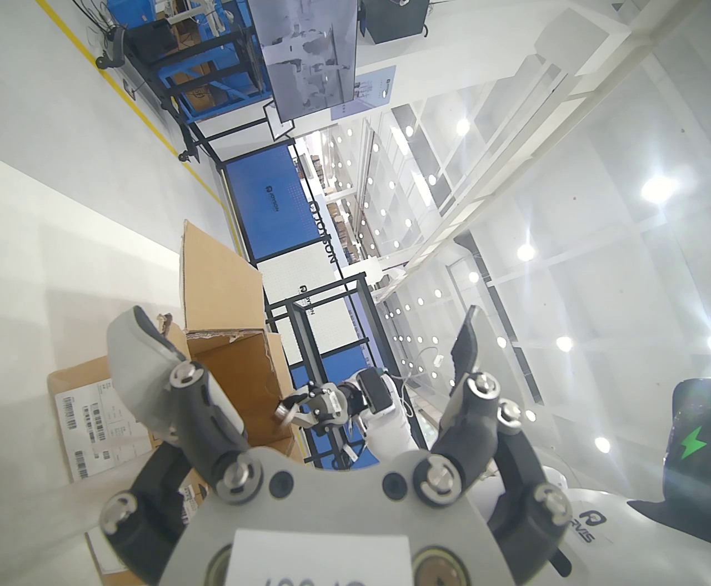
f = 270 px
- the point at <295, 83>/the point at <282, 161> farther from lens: The point at <282, 161>.
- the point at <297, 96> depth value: 2.46 m.
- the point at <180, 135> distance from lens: 2.67 m.
